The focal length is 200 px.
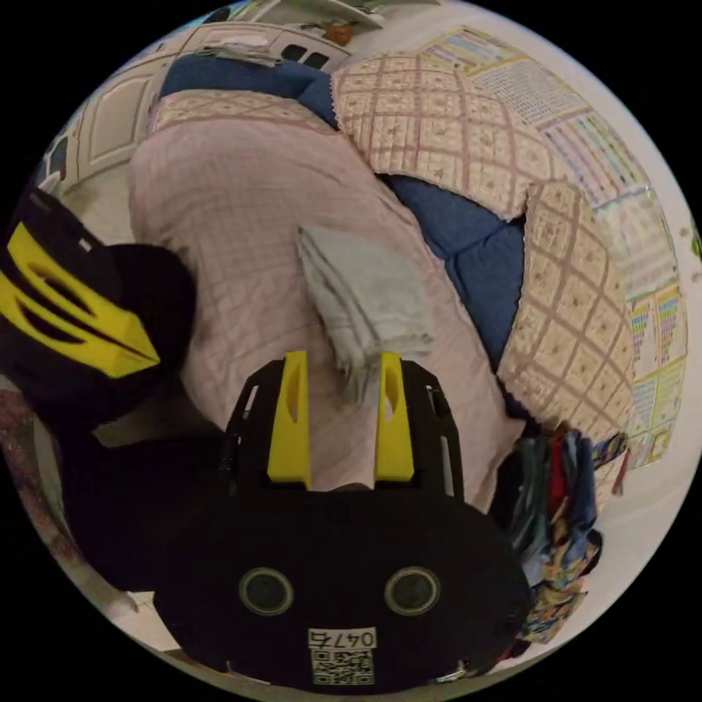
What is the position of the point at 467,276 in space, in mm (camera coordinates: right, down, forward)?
(349, -241, 541)

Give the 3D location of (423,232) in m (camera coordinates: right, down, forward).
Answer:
(0.217, -0.379, 0.545)

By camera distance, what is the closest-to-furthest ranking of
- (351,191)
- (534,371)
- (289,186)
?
(289,186), (351,191), (534,371)

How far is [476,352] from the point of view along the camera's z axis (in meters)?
0.52

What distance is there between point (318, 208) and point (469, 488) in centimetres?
66.0

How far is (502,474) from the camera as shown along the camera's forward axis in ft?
1.32

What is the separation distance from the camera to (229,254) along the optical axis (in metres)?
0.20

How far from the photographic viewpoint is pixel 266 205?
0.25 meters

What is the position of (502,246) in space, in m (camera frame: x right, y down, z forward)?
(0.443, -0.326, 0.462)

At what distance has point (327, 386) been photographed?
240 mm

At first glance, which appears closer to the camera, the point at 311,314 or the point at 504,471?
the point at 311,314

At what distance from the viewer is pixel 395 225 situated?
45.6 cm

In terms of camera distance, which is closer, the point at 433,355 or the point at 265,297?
the point at 265,297

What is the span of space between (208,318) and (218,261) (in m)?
0.07

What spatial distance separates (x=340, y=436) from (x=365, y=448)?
0.04 meters

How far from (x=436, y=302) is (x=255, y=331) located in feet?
1.32

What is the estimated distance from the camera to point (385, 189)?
19.40 inches

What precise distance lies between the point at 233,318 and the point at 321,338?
107 millimetres

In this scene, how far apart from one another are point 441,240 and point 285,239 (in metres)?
0.50

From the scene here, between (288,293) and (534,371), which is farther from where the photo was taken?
(534,371)

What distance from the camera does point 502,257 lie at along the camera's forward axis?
18.18 inches

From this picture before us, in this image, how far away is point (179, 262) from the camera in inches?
6.49

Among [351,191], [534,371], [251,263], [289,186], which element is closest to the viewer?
[251,263]
